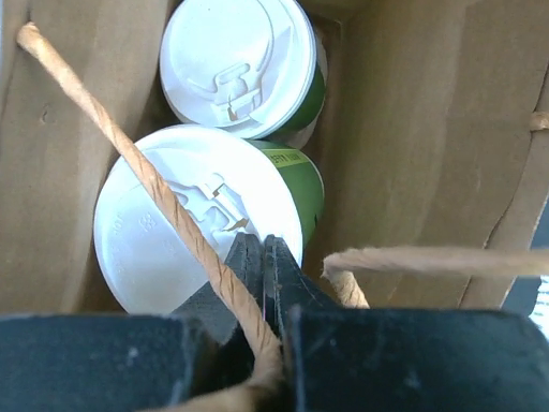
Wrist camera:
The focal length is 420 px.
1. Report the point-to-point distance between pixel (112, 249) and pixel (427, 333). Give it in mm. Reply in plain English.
Pixel (427, 333) lies at a distance from pixel (112, 249) of about 152 millimetres.
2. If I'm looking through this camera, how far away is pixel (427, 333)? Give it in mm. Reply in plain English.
Pixel (427, 333) sits 34 millimetres from the camera.
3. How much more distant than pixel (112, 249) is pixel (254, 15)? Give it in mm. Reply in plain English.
The distance from the camera to pixel (254, 15) exceeds that to pixel (112, 249) by 46 millimetres.
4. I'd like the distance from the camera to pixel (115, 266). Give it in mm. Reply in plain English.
From the lens, pixel (115, 266) is about 166 millimetres away.
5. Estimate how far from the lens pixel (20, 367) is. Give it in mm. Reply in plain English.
In camera coordinates, pixel (20, 367) has a depth of 32 millimetres.
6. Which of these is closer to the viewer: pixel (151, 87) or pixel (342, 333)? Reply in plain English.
Checking pixel (151, 87) against pixel (342, 333), the one with less depth is pixel (342, 333).
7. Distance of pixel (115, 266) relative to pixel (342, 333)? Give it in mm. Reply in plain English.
The distance separating pixel (342, 333) and pixel (115, 266) is roughly 149 millimetres.
